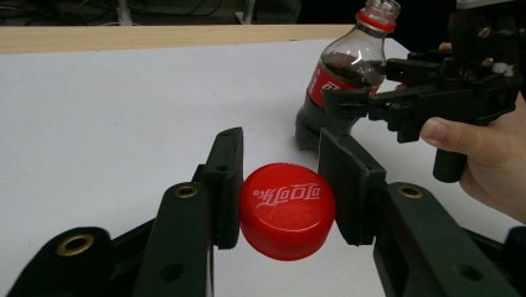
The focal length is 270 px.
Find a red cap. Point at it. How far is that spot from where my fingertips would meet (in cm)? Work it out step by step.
Where the fingertips would meet: pixel (286, 166), depth ≈ 11.4 cm
Red cap: pixel (287, 209), depth ≈ 8.6 cm
Forward = object depth - fingertip depth = 8.6 - 11.4 = -2.8 cm
Right of the fingertips ≈ -0.2 cm
Down from the fingertips ≈ 1.2 cm
Total distance = √(forward² + right² + down²) = √((-2.8)² + (-0.2)² + 1.2²) = 3.1 cm
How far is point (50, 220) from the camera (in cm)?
21.0
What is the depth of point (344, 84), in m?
0.245
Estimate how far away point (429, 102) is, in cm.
18.9
